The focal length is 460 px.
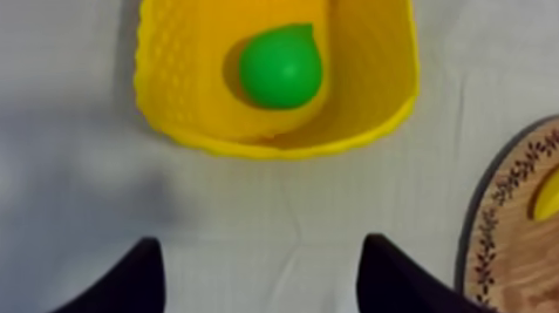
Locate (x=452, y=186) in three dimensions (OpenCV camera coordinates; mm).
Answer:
(166, 28, 412)

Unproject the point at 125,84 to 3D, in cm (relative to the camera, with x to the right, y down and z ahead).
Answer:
(-14.0, -6.6, 39.6)

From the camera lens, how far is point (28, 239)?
37.4cm

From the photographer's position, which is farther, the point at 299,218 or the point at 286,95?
the point at 299,218

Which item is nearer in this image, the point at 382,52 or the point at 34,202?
the point at 382,52

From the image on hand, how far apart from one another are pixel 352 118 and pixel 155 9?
0.543ft

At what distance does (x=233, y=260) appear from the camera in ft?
1.275

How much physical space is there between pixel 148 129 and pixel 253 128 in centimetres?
9.5

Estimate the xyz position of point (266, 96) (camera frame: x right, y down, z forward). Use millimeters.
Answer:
(-10, -46, 346)

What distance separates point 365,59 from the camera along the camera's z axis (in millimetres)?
358

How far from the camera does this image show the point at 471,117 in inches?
16.63

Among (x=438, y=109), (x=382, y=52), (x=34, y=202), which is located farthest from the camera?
(x=438, y=109)

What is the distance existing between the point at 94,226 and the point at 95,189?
3.4 centimetres

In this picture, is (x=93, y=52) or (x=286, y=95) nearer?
(x=286, y=95)

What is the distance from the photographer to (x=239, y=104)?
39.4 cm

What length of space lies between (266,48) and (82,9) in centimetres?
20.3

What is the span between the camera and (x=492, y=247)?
15.63 inches

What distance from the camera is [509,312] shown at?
1.289ft

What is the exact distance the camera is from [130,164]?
390 mm

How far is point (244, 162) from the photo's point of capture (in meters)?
0.399

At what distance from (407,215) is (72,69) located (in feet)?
1.128

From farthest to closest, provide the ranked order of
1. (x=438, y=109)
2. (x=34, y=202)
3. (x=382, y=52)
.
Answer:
(x=438, y=109)
(x=34, y=202)
(x=382, y=52)

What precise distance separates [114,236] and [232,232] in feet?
0.351
